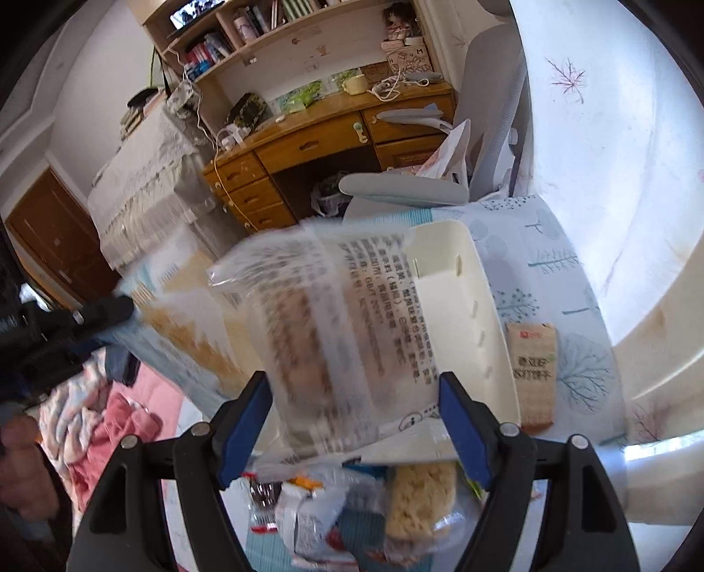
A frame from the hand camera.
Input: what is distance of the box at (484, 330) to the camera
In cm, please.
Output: Roughly 24.8cm from the viewpoint.
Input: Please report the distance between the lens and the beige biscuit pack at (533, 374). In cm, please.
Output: Approximately 22.8cm.
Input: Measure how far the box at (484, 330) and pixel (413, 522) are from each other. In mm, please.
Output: 194mm
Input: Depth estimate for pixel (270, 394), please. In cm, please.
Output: Depth: 9.9cm.
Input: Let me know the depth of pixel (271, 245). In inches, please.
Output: The camera is 4.1in from pixel (271, 245).
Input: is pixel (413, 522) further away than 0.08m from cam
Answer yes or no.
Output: Yes.
